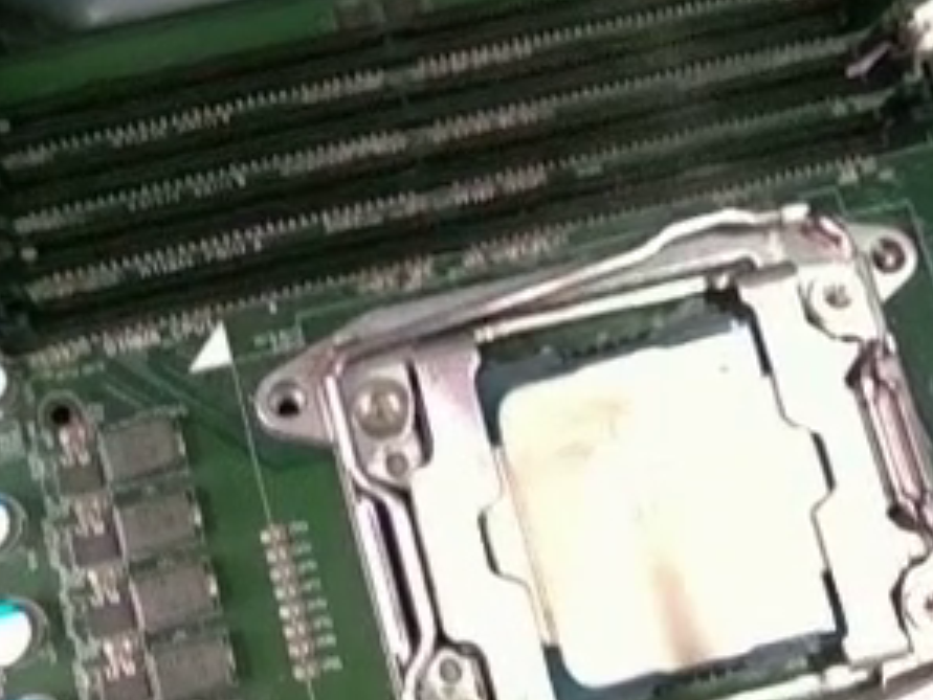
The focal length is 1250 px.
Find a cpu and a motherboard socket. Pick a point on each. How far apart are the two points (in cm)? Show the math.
Cpu: pixel (667, 500), depth ≈ 17.4 cm
Motherboard socket: pixel (416, 566), depth ≈ 17.3 cm
Gap in the image plane ≈ 3.6 cm
Depth gap = 17.4 − 17.3 = 0.1 cm
Distance = √(gap in the image plane² + depth gap²) = √(3.6² + 0.1²) = 3.6 cm
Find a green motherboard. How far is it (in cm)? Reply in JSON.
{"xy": [325, 660], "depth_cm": 17.5}
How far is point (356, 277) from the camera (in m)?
0.185
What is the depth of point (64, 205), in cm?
18.4
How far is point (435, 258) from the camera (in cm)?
18.6
